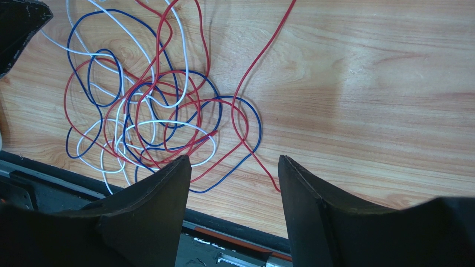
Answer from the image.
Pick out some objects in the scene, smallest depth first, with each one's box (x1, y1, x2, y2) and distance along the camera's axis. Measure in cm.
red wire: [63, 0, 296, 192]; 24.0 cm
white wire: [41, 0, 217, 194]; 27.5 cm

